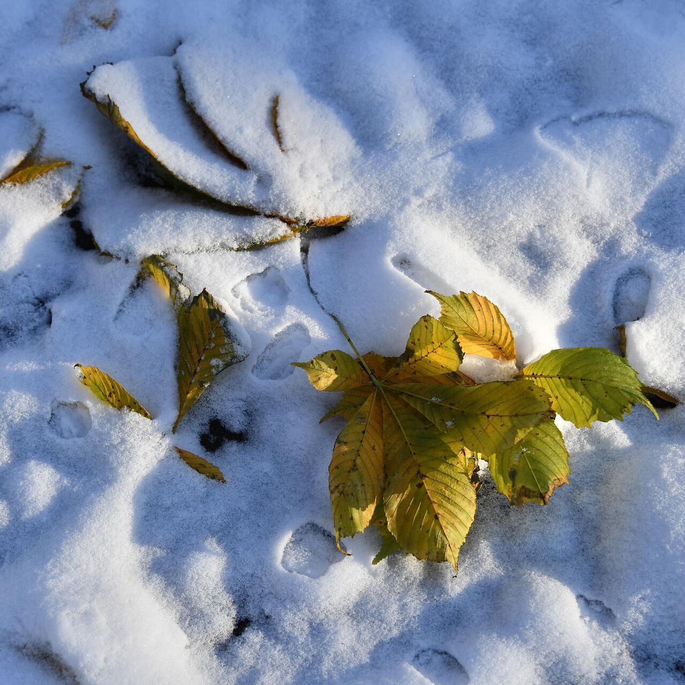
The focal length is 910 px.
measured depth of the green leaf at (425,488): 62 centimetres
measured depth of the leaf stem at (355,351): 66 centimetres
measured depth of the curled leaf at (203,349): 68 centimetres
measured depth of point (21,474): 67 centimetres
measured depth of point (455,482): 62 centimetres
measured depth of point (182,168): 73 centimetres
